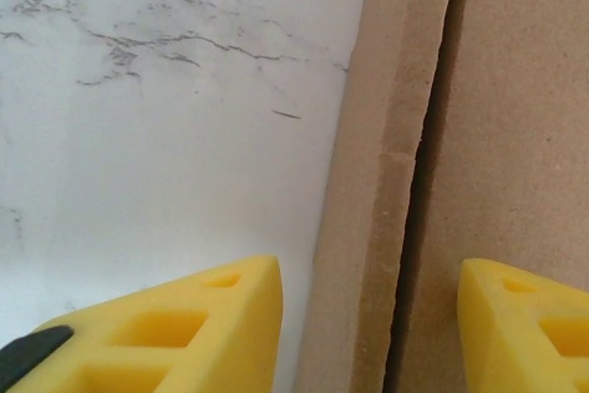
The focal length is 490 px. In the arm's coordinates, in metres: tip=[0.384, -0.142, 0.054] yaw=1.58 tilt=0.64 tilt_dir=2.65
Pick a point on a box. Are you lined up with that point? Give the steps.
Box: pixel (563, 28)
Going straight down, the gripper lands at: (371, 283)
Offset right in the picture ≈ 0.040 m
Offset up in the picture ≈ 0.053 m
Picture right, in the arm's axes = (cos(yaw), sin(yaw)) = (cos(1.58), sin(1.58)) = (-0.009, 1.000)
Picture up, in the arm's axes = (-sin(yaw), cos(yaw)) = (-1.000, -0.009)
Move = offset right × picture right + offset up × picture up = 0.040 × (-0.009, 1.000) + 0.053 × (-1.000, -0.009) = (-0.053, 0.040) m
New position = tip + move = (0.384, -0.142) + (-0.053, 0.040) = (0.331, -0.102) m
Distance to move = √((-0.053)² + 0.040²) = 0.066 m
Lined up (within 0.02 m)? 0.066 ≥ 0.02, so no
